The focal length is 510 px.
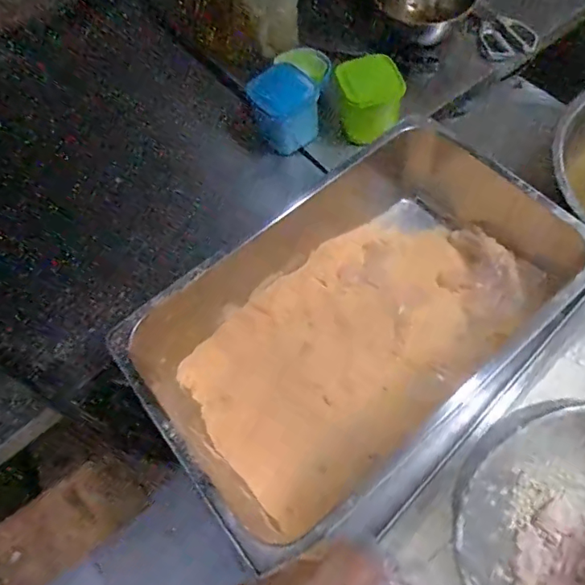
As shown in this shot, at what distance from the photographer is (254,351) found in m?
0.728

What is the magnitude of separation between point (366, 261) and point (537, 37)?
549 mm

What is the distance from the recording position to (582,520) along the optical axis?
509 mm

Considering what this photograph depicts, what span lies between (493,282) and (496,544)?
1.057 feet

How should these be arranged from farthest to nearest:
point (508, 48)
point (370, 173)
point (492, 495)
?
1. point (508, 48)
2. point (370, 173)
3. point (492, 495)

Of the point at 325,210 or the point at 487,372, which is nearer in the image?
the point at 487,372

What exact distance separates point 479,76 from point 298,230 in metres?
0.471

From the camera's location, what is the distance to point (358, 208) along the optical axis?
0.771m

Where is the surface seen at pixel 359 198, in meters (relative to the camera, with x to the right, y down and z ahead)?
(0.104, -0.146, 0.774)

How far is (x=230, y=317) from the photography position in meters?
0.726

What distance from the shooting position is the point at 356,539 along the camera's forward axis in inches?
19.22

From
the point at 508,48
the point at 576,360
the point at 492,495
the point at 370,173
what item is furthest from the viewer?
the point at 508,48

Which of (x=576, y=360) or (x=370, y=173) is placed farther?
(x=370, y=173)

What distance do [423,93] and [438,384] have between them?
522 millimetres

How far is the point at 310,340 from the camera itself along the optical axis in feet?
2.377

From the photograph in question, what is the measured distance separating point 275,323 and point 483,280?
0.296 metres

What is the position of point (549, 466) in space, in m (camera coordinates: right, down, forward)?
(0.260, 0.176, 0.516)

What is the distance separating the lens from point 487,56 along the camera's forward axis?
86.9 cm

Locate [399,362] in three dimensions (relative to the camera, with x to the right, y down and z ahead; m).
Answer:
(0.147, 0.095, 0.698)

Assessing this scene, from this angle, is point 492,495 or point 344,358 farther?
point 344,358

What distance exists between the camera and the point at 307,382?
71.7cm

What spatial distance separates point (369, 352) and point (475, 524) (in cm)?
25.7

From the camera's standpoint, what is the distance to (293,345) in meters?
0.726
